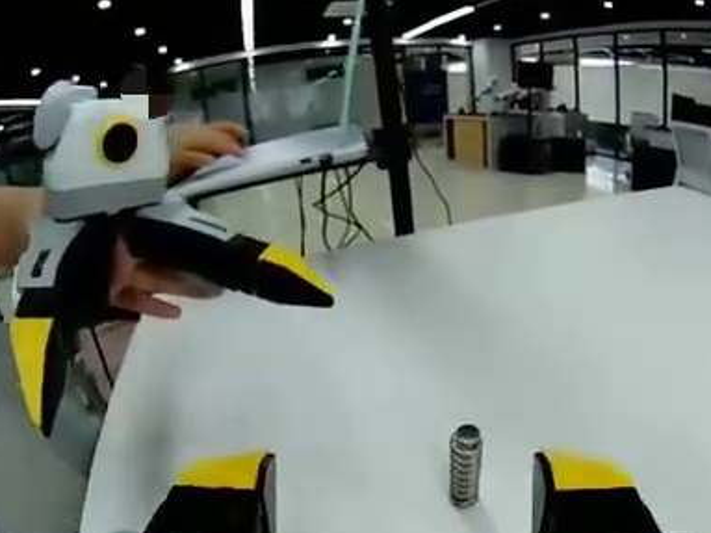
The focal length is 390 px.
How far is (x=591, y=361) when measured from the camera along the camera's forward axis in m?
0.268

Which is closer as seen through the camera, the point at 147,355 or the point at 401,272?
the point at 147,355

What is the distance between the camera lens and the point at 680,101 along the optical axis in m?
3.409

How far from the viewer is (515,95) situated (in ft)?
15.786

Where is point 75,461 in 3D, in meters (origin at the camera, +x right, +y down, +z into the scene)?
(-0.224, 0.146, 0.221)

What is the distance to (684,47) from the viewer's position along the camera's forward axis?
11.350 feet

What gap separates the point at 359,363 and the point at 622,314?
10.18 inches

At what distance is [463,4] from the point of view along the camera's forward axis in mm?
4623

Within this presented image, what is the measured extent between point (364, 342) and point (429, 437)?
12.8 centimetres

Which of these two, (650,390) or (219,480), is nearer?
(219,480)

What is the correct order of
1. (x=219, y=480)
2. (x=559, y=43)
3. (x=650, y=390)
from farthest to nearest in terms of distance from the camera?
(x=559, y=43) > (x=650, y=390) > (x=219, y=480)

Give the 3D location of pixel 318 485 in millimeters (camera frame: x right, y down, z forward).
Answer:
(-24, 129, 208)

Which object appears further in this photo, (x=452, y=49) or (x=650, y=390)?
(x=452, y=49)

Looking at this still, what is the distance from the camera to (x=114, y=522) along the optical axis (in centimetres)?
17.8

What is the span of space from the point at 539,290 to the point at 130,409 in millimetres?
418

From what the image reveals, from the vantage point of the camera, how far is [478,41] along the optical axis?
5.308m

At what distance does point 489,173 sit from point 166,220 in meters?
5.165

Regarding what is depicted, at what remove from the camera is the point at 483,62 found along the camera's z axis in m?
5.431

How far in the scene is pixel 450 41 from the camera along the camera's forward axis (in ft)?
17.629

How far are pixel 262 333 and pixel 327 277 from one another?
0.135 meters

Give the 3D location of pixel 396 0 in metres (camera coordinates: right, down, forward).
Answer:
(0.483, -3.744, 4.615)

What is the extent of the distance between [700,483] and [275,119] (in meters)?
5.804

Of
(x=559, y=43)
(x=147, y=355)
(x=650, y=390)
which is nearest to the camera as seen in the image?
(x=650, y=390)
